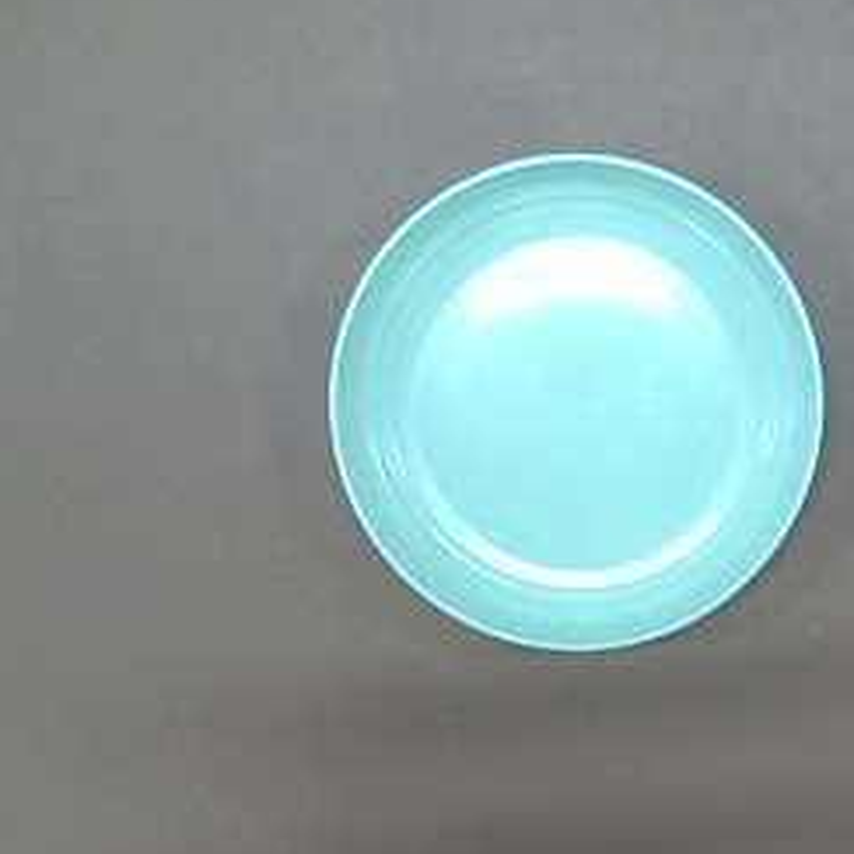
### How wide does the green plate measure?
196 mm

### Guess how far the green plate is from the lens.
560 mm

